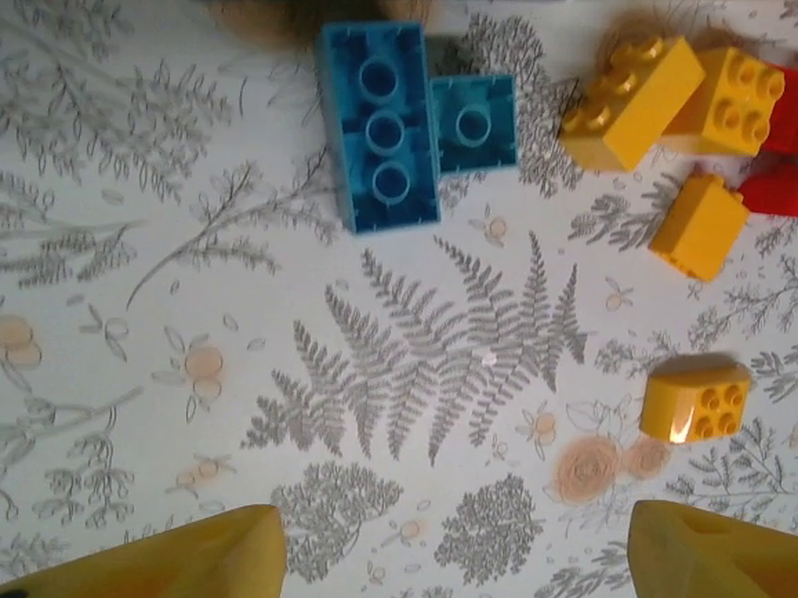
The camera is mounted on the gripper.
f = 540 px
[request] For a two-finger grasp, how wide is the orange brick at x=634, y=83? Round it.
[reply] Approximately 3 centimetres.
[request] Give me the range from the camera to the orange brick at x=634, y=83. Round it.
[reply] Around 20 centimetres.
